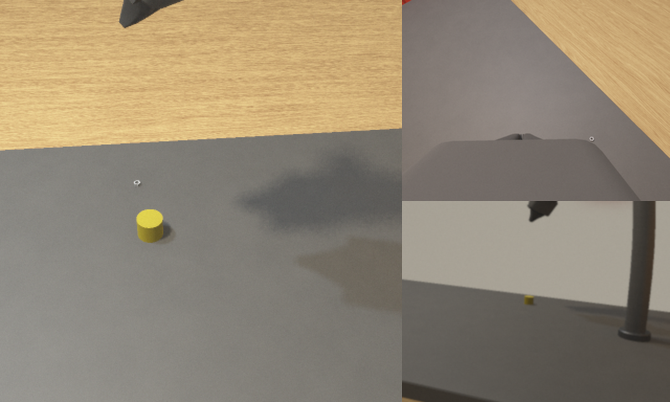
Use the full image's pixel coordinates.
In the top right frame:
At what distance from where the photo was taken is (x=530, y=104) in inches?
20.57

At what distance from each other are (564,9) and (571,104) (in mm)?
1585

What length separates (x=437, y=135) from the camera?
528 mm

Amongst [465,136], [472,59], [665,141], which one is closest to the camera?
[465,136]

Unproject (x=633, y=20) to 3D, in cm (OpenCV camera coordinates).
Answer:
(88.6, -73.1, 155.5)

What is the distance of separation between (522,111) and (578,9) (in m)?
1.604

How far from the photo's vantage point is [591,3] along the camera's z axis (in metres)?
1.736

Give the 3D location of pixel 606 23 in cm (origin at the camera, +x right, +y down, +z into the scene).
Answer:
(65.0, -71.6, 159.0)

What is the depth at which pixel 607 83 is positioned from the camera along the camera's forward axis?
52.23 inches

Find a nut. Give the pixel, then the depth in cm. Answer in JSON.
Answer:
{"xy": [592, 137], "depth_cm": 44.6}

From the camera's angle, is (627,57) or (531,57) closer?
(531,57)

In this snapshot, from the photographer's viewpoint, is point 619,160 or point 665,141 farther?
point 665,141

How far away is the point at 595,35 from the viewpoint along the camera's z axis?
154.7cm

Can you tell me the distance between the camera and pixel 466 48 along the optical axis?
673 millimetres

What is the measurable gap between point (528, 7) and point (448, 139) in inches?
69.98

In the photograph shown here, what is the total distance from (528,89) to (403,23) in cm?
73.5

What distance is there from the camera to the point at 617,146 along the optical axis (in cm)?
43.3

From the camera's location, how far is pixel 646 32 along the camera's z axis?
1.473 meters
